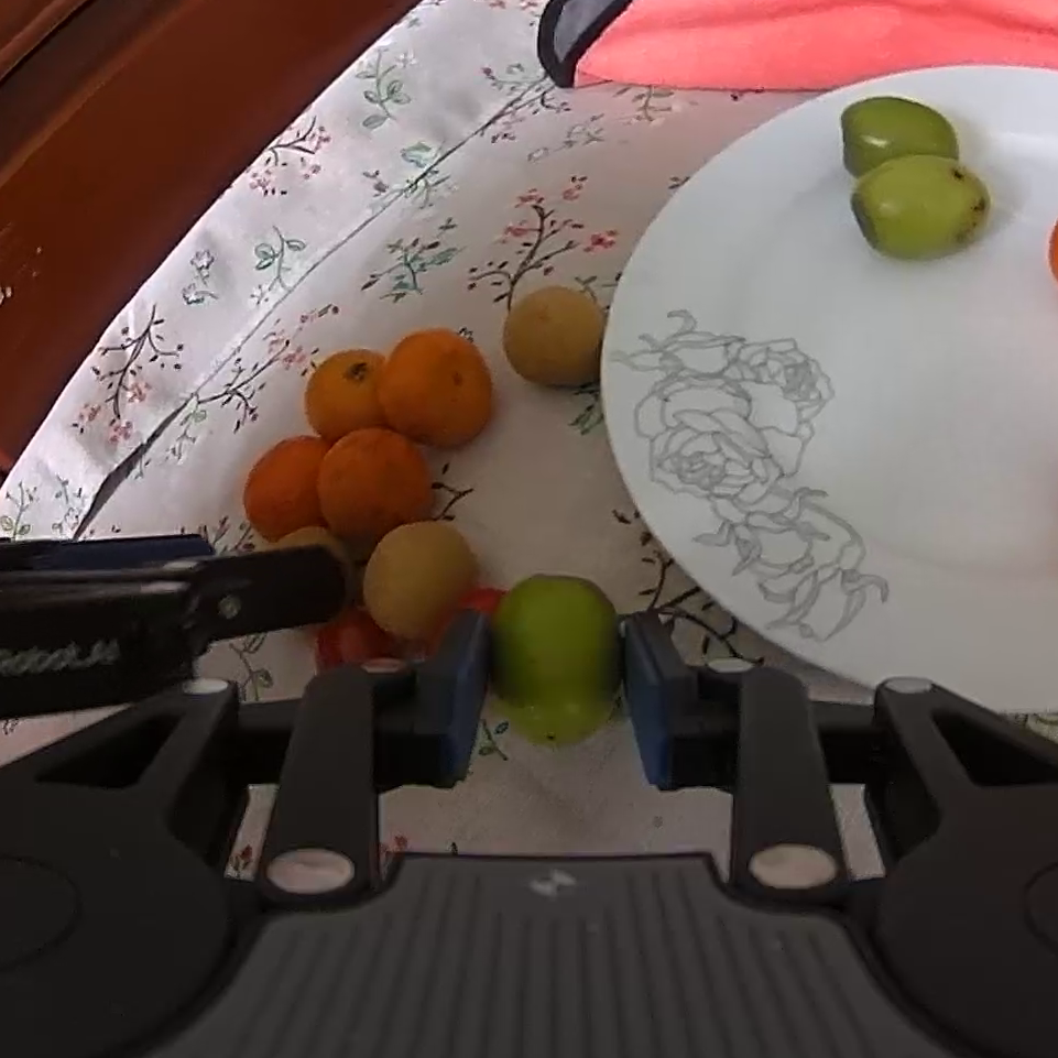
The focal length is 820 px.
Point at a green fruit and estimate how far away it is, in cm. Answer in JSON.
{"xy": [557, 666], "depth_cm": 13.0}
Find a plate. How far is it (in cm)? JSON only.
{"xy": [947, 577], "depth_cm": 14.7}
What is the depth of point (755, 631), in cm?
15.4
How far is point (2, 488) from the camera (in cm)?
30.3
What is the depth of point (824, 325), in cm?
20.3
